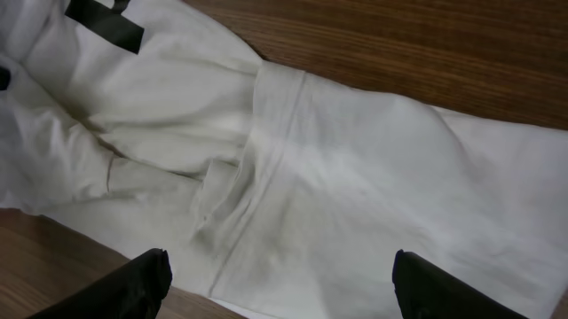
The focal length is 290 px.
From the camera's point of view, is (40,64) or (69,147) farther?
(40,64)

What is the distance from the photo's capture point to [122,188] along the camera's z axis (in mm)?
233

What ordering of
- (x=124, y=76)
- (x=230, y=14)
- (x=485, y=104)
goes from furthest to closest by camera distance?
(x=124, y=76) → (x=230, y=14) → (x=485, y=104)

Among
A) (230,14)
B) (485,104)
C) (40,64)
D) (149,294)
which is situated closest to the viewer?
(149,294)

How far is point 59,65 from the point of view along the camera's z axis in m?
0.253

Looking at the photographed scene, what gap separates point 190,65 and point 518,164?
226 millimetres

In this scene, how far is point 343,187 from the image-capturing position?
18.9 centimetres

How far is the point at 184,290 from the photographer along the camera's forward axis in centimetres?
21.7

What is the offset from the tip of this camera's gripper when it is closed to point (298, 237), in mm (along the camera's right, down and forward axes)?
(12, 19, 101)

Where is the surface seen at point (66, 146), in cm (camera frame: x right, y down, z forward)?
(-17.8, -1.0, 23.6)

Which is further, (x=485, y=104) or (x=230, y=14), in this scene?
(x=230, y=14)

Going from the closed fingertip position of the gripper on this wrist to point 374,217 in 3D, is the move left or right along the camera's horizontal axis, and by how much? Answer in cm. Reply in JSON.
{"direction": "right", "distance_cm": 6.0}

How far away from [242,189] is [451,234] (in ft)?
0.448

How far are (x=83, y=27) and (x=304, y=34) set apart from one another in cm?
19.6

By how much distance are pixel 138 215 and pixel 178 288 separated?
0.213ft

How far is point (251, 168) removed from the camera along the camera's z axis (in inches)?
8.07

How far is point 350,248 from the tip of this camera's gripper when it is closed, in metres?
0.105

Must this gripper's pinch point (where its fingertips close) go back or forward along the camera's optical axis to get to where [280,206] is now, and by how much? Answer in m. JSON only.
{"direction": "forward", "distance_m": 0.105}

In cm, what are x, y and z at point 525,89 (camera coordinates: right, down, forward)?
(14.0, -4.0, 16.4)

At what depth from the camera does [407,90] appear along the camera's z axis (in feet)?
0.590

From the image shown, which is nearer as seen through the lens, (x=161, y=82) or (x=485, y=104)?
(x=485, y=104)

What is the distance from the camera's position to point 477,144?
0.169 m

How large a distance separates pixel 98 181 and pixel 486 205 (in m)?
0.282

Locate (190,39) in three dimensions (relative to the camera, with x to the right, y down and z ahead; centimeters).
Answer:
(-7.0, -9.1, 22.0)

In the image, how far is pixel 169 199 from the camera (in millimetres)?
222

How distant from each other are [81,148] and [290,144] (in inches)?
7.05

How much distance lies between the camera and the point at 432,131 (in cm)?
17.6
